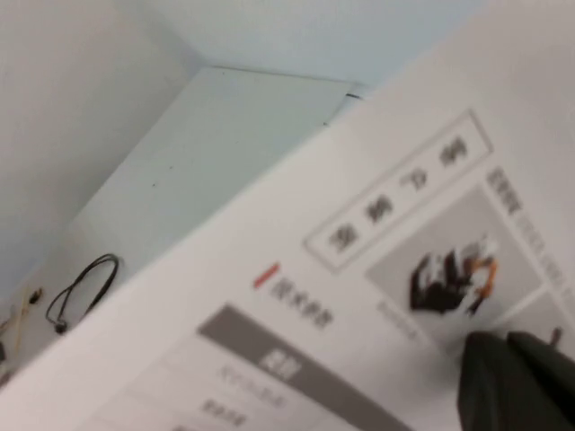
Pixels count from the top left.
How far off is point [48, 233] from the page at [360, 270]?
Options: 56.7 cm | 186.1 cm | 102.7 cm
102.7 cm

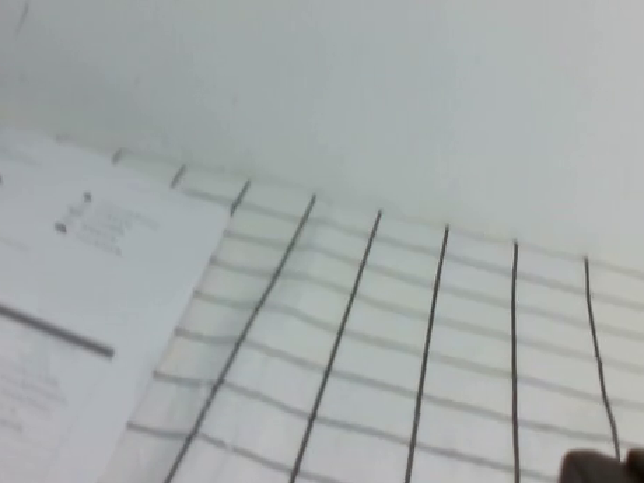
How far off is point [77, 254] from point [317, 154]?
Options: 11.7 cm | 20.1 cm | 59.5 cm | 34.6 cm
20.1 cm

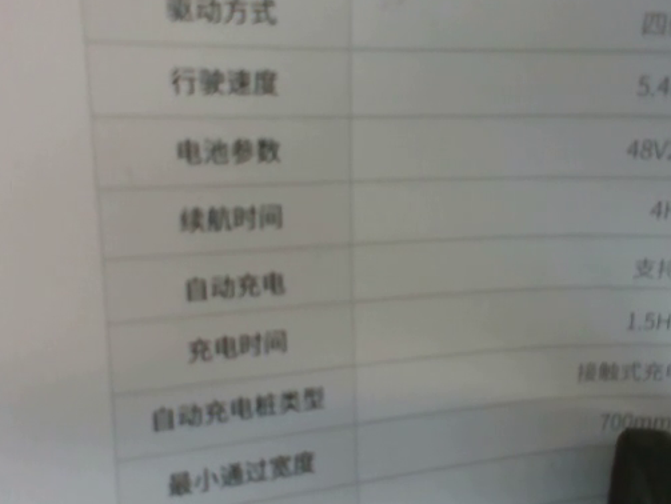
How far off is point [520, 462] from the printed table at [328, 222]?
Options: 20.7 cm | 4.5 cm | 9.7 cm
4.5 cm

